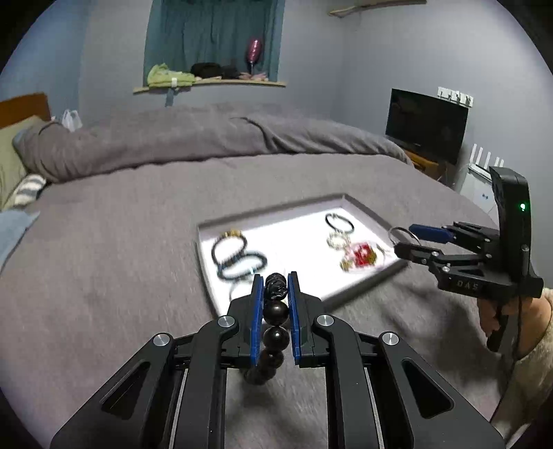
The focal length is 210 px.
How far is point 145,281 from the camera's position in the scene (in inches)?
9.59

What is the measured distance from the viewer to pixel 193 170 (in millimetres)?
570

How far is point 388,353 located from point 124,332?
0.258 metres

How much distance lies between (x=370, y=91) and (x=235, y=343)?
2403 millimetres

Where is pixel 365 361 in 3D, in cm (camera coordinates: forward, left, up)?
(6.2, -3.2, -4.8)

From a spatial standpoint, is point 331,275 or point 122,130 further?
point 122,130

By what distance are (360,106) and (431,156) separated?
108.7cm

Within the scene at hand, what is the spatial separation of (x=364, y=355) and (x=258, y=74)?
266.4cm

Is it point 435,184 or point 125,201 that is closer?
point 125,201

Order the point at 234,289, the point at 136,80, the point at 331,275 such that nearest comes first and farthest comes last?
the point at 234,289 < the point at 331,275 < the point at 136,80

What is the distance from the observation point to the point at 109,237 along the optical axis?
30.3 centimetres

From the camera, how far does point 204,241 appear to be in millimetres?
323

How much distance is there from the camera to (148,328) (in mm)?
190

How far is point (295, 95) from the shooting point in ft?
6.918

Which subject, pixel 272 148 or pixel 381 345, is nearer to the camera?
pixel 381 345

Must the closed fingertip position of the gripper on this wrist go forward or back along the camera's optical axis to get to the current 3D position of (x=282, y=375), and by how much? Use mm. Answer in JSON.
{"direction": "forward", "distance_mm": 38}

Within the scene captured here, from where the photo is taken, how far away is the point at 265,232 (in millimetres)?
353

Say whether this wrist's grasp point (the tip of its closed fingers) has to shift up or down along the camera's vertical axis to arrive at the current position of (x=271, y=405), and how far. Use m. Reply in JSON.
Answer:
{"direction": "down", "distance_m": 0.122}

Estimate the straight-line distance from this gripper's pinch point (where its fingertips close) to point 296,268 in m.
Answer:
0.163

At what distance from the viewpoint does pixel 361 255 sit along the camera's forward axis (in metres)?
0.303

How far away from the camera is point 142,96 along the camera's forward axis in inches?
57.67

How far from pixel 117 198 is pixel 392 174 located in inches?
33.72

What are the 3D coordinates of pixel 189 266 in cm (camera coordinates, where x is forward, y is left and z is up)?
(27.8, 12.3, -5.3)

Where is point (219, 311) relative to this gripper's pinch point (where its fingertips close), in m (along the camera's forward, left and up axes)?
(0.090, 0.063, -0.058)

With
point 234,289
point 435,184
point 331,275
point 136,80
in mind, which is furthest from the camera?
point 136,80

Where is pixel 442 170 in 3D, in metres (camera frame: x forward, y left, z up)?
(1.220, -1.263, 0.446)

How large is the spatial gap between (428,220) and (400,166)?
18.31 inches
